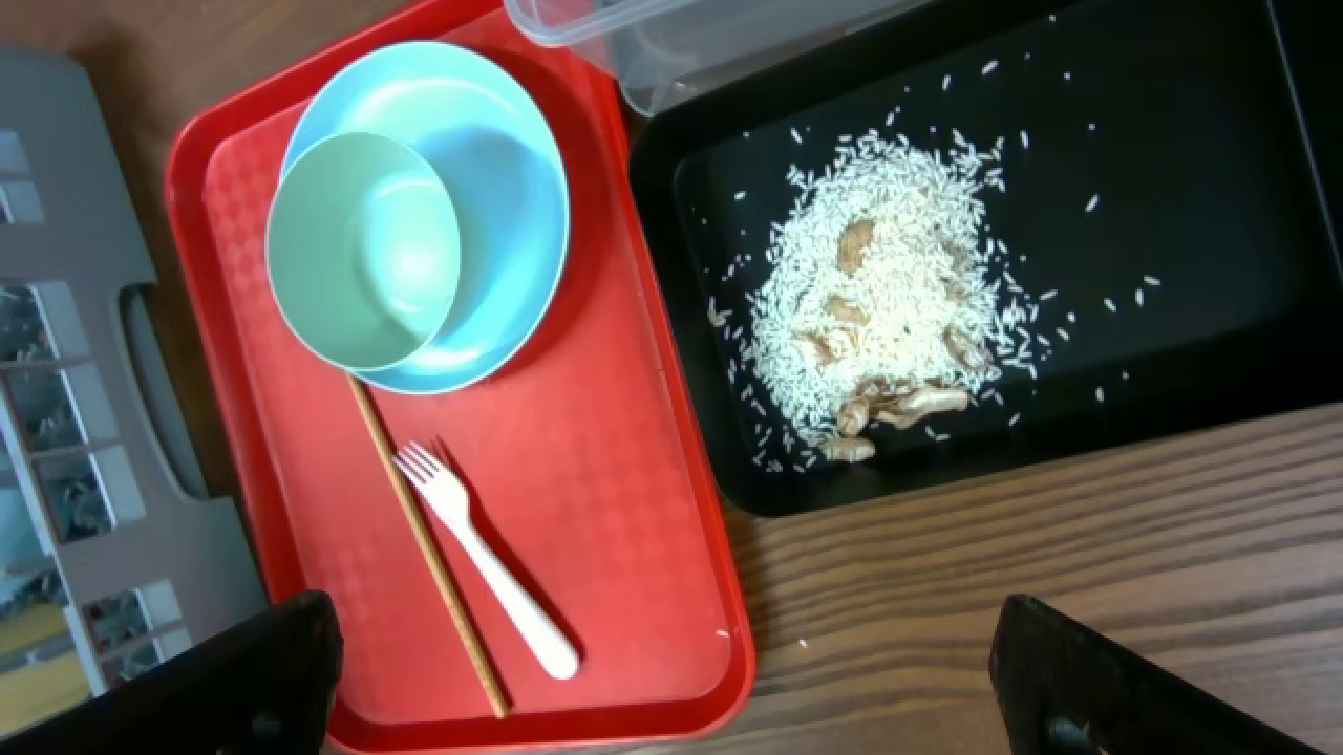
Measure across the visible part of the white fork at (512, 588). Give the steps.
Real span ≈ 16.1 cm
Edges: (407, 444), (573, 673)
Apparent span = √((573 − 407)² + (673 − 444)²) = 283 px
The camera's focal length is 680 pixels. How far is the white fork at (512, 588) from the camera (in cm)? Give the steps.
Distance from the camera = focal length × real span / apparent span = 680 × 16.1 / 283 = 38.7 cm
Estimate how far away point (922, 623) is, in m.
0.325
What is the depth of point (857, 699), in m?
0.338
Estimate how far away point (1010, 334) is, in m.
0.298
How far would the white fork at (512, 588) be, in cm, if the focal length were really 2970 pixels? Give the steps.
Distance from the camera = focal length × real span / apparent span = 2970 × 16.1 / 283 = 169.0 cm
